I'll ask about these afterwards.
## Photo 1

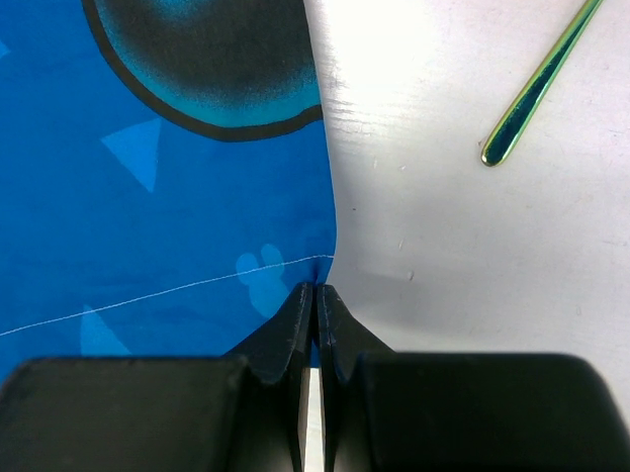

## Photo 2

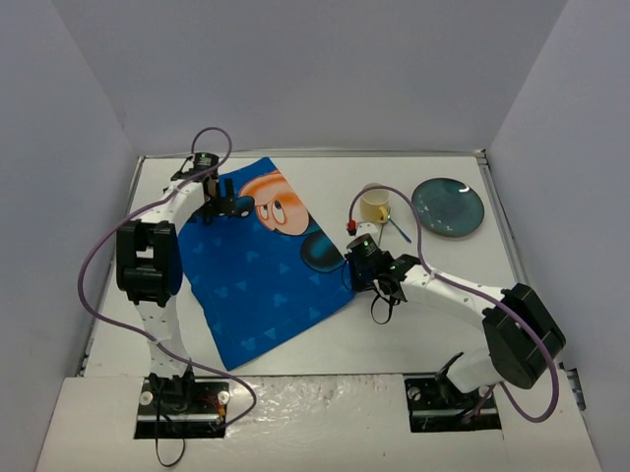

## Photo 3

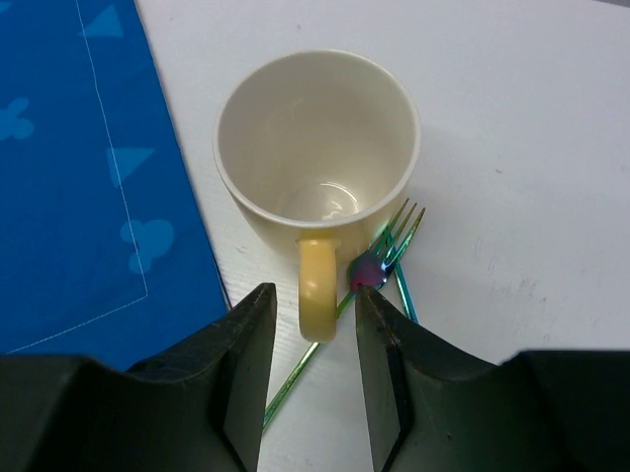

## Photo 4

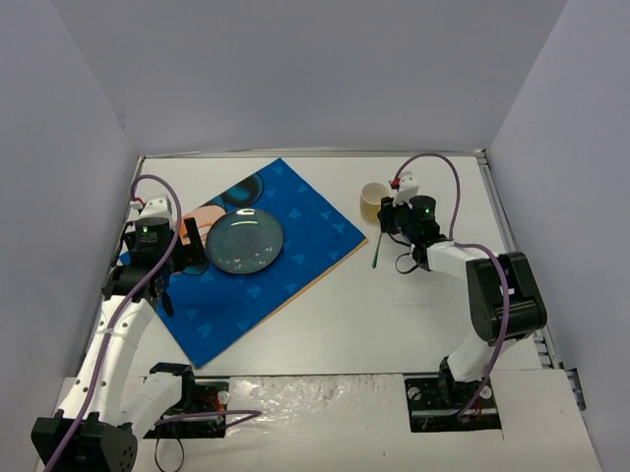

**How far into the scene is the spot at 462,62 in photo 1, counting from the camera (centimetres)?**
17.0cm

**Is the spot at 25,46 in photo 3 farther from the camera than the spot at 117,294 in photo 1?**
yes

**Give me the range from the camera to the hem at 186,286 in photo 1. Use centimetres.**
20.0cm

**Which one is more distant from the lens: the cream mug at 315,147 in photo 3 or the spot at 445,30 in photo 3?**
the spot at 445,30 in photo 3

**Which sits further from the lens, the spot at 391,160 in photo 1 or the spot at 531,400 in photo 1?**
the spot at 391,160 in photo 1

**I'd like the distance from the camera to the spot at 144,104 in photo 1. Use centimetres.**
18.1cm

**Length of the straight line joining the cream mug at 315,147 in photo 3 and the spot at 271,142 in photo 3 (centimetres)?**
2.7cm

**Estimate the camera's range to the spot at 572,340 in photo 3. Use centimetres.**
22.2cm

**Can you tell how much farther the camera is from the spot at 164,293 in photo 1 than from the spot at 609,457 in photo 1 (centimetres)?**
17.3cm

